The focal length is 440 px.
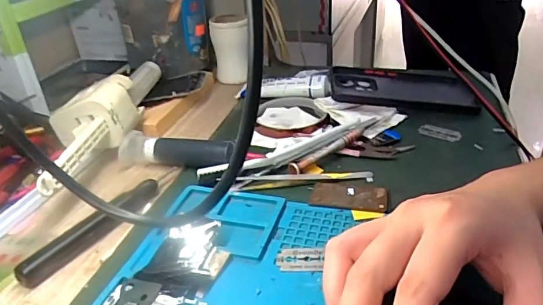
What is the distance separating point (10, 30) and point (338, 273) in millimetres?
413

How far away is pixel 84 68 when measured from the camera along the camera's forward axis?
2.182 feet

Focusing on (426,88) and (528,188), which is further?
(426,88)

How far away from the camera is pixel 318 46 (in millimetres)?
1171

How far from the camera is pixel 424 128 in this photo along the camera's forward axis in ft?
1.456

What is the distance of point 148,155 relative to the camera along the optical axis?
0.418 metres

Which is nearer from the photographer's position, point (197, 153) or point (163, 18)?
point (197, 153)

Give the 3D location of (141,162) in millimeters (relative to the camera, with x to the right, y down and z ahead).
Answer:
(-125, 9, 431)

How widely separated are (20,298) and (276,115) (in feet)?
0.965

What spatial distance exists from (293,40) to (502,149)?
82.0cm

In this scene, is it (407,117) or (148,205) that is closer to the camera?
(148,205)

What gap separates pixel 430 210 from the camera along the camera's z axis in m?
0.227

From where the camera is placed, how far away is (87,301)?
11.37 inches

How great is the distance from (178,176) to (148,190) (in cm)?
3.5

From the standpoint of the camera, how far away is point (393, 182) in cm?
37.6

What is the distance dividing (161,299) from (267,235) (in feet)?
0.278

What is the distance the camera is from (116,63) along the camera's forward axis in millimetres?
657

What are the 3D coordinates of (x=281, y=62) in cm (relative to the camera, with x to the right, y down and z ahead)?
(1.4, -12.8, 63.2)

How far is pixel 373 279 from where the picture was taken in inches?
8.49

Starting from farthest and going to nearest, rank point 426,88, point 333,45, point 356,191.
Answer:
point 333,45 > point 426,88 > point 356,191

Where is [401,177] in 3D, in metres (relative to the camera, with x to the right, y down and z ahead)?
(0.113, 0.022, 0.382)

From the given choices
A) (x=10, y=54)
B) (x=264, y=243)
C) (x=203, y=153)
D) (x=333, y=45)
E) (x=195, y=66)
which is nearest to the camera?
(x=264, y=243)

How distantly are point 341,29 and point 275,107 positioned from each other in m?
0.768
